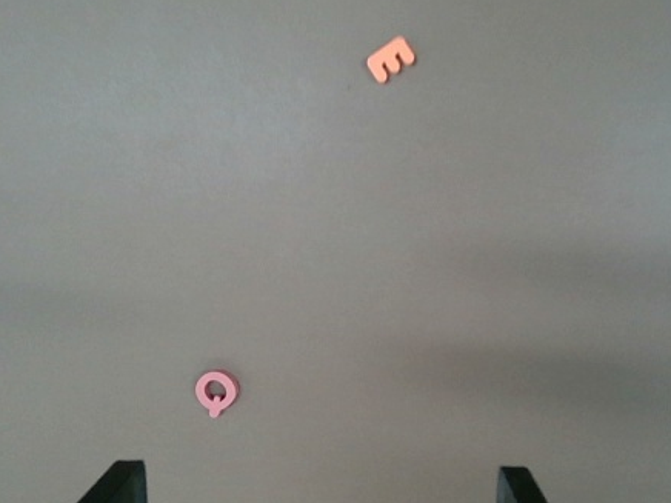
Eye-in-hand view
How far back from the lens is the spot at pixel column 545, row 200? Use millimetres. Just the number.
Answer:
443
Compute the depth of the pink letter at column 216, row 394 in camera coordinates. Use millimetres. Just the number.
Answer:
490
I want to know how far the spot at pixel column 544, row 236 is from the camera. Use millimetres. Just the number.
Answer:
447
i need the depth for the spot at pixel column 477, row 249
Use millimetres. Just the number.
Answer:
453
